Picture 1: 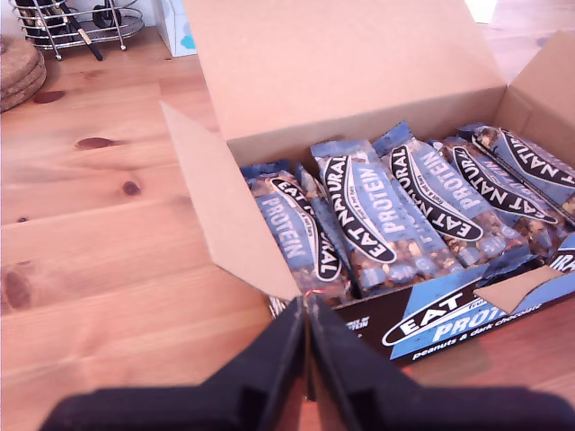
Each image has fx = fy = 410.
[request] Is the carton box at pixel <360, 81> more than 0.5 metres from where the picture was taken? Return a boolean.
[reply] False
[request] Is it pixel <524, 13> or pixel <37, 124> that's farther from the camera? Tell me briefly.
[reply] Pixel <524, 13> is further away.
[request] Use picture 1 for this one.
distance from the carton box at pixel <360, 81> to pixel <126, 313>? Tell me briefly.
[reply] 0.230 metres or so.
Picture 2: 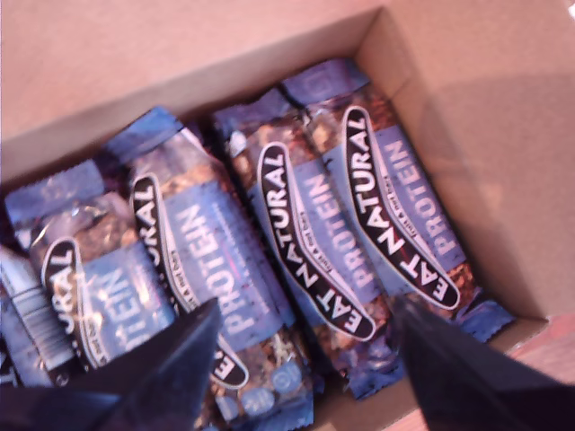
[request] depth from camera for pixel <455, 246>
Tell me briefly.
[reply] Looks like 0.182 metres.
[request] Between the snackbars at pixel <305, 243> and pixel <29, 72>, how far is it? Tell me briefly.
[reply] Approximately 0.117 metres.
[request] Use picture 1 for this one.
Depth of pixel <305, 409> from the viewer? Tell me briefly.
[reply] Roughly 0.229 metres from the viewpoint.
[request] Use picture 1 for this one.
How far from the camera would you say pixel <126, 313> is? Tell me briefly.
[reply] 0.277 metres or so.
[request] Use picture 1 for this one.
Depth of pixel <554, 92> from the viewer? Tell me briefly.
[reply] 0.294 metres, roughly.
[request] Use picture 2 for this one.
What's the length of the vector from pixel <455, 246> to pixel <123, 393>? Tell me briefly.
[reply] Just about 0.150 metres.
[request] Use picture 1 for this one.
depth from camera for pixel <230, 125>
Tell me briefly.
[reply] It's 0.265 metres away.
